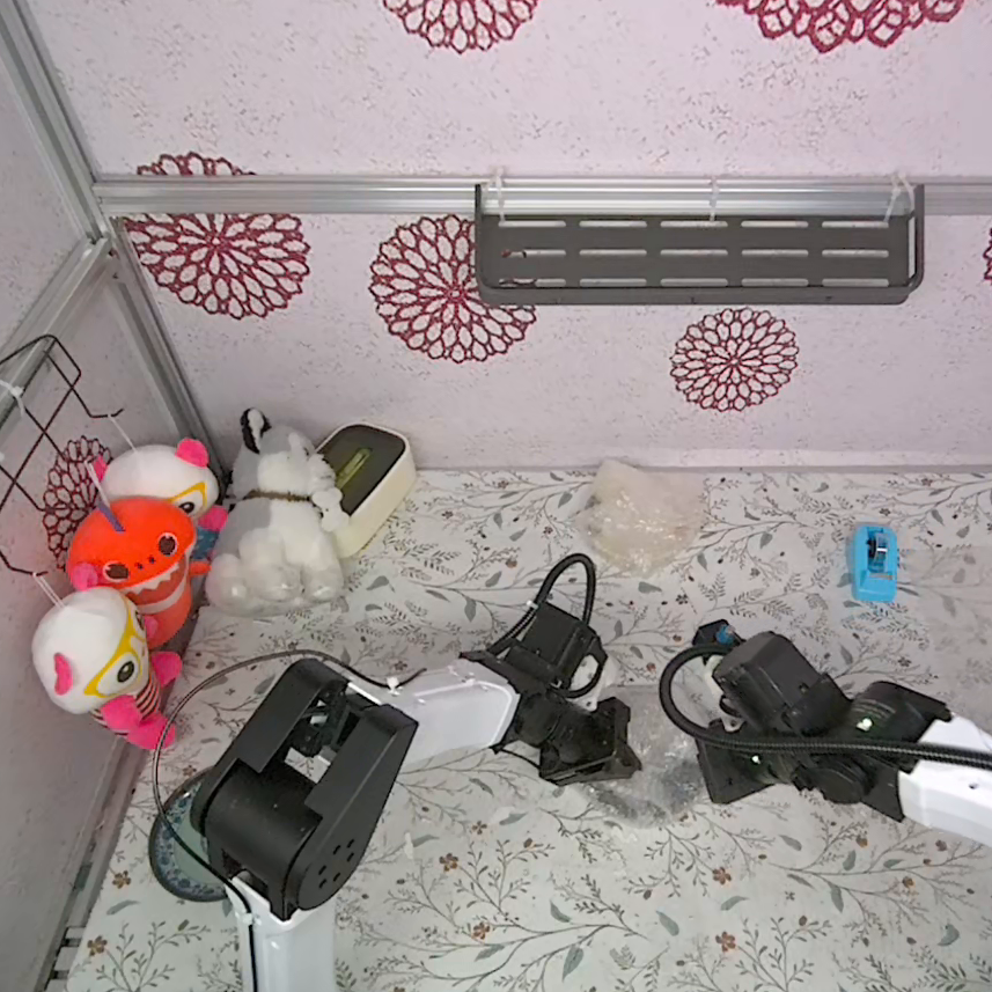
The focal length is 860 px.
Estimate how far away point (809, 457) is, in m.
1.279
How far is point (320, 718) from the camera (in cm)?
56.6
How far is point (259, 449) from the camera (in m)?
1.019
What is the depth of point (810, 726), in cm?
62.2
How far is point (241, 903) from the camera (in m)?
0.546
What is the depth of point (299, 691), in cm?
53.9
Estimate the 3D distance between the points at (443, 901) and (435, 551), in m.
0.458
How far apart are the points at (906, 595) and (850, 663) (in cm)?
14.1
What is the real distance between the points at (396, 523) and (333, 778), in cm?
70.7
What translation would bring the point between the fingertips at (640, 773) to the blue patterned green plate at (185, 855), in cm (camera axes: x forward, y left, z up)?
-42.1, 29.4, 5.8
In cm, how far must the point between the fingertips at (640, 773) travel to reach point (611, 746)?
11.0
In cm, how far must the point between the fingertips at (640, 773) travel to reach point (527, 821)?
13.1
